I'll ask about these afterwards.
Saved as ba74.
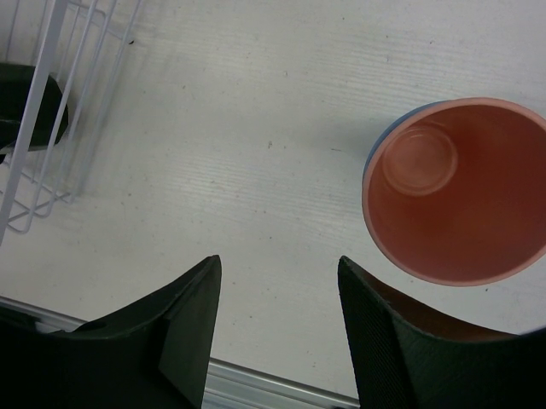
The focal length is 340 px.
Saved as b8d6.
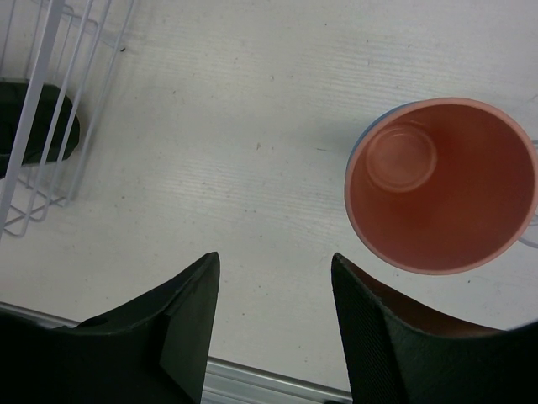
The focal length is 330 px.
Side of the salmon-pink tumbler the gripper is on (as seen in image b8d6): left
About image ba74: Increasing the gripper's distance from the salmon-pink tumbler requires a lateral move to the left.
